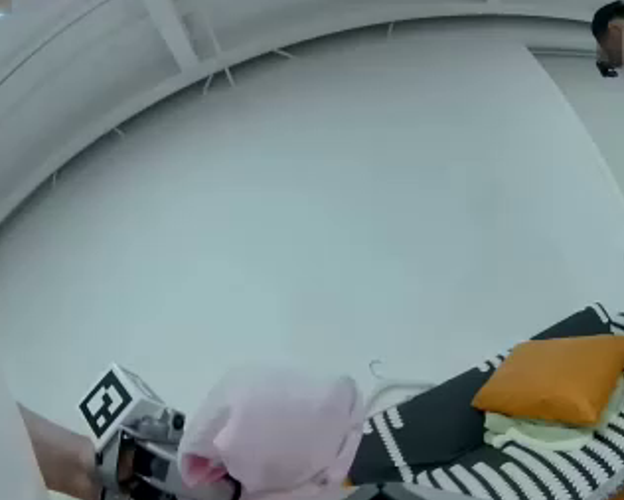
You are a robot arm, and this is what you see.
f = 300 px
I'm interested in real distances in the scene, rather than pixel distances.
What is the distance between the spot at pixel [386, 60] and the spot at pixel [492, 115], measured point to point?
2.3 feet
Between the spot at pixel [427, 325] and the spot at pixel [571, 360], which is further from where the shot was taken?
The spot at pixel [427, 325]
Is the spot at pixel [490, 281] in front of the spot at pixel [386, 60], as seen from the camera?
Yes
